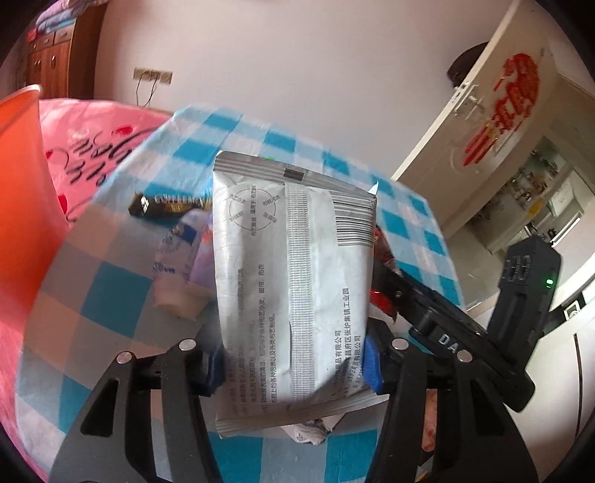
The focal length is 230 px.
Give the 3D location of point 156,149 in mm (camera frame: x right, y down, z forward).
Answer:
(-190, -128, 254)

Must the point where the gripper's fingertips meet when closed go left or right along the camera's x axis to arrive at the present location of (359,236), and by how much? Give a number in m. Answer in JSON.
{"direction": "right", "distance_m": 0.030}

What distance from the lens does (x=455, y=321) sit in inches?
3.94

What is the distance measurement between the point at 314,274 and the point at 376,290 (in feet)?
0.249

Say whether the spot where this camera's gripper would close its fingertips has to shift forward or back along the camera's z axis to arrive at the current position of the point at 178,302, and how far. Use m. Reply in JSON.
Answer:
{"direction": "forward", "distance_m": 0.019}

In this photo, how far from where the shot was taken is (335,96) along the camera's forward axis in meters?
1.144

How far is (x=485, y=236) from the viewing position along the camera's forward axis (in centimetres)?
262.6

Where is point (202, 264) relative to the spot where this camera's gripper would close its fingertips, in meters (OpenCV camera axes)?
(-0.062, -0.020, 0.016)

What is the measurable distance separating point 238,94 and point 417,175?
1157 mm

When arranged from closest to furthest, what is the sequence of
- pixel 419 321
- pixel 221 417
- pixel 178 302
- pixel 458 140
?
pixel 221 417 → pixel 419 321 → pixel 178 302 → pixel 458 140

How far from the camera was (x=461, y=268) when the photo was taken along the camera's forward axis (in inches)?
76.57

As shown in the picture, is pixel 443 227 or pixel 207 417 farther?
pixel 443 227

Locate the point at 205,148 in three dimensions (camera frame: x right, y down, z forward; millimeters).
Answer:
(-127, -136, 293)

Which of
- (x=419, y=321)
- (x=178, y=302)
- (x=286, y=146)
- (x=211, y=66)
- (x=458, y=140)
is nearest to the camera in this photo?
(x=419, y=321)

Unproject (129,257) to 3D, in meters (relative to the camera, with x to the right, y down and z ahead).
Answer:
(-0.149, 0.013, 0.168)

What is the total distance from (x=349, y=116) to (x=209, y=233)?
54.60 inches

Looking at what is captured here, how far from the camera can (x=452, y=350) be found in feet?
0.305

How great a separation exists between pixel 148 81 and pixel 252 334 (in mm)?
1781

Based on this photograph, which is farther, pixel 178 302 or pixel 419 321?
pixel 178 302

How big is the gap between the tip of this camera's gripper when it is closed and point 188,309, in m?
0.084

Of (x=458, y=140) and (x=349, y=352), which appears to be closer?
(x=349, y=352)

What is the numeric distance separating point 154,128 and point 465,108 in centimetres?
123.8

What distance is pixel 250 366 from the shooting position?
0.085 meters

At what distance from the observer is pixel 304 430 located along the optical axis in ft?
0.387

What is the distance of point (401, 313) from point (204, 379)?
12.3 centimetres

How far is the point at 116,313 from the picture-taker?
13.7 cm

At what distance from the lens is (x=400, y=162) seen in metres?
1.431
